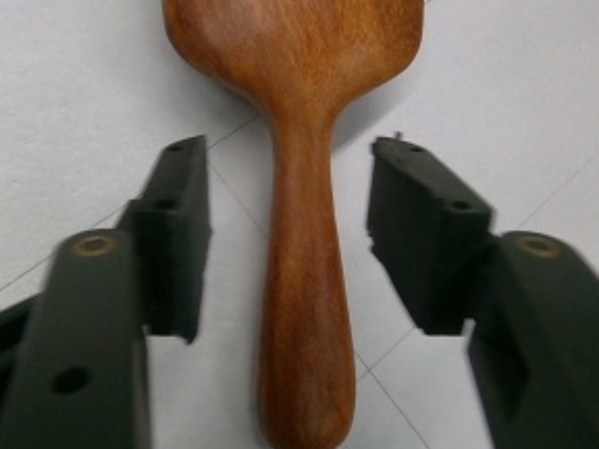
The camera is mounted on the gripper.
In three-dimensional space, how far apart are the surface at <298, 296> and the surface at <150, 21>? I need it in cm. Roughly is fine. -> Looks like 11 centimeters.
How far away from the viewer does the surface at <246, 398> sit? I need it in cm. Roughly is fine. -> 14 centimeters from the camera.
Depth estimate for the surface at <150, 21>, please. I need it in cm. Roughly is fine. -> About 15 centimeters.
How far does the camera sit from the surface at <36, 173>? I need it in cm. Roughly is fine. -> Looks like 14 centimeters.
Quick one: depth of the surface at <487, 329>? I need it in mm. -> It's about 79 millimeters away.
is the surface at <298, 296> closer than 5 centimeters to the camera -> No.
